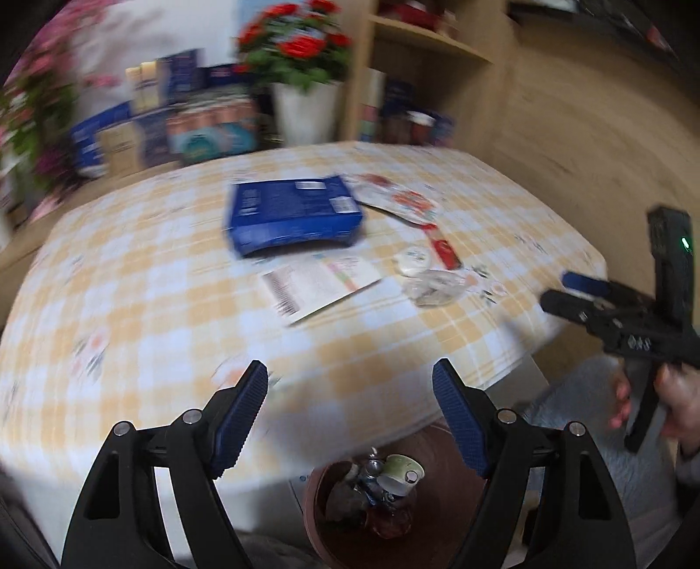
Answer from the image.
The camera is separated from the spot at 465,110 by 0.68 m.
Of the spot at 274,123 and the spot at 530,409, the one with the larger depth is the spot at 274,123.
Of the spot at 135,241 and the spot at 332,342, the shallower in depth is the spot at 332,342.
Between the spot at 279,122 and the spot at 141,391, the more distant from the lens is the spot at 279,122.
The distance from the spot at 274,123 to the spot at 465,110 is 0.62 m.
The direct distance between the spot at 279,122 and the spot at 135,241 works out to 0.48 m.
